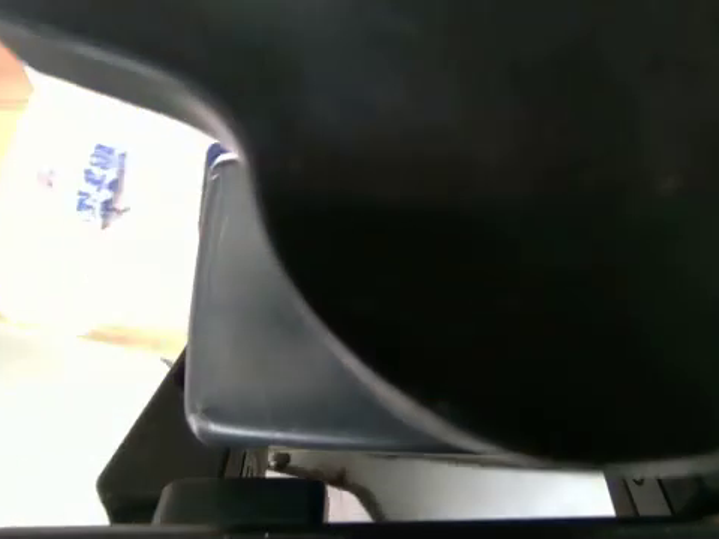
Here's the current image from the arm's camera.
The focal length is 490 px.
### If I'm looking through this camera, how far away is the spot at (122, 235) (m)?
Approximately 0.528 m.

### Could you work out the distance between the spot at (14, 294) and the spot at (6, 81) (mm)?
Approximately 390 mm.

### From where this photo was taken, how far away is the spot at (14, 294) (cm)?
Approximately 44.9 cm.

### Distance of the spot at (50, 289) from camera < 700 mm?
Yes.

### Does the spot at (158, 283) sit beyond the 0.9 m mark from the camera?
No.

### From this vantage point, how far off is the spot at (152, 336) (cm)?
Approximately 48.7 cm.

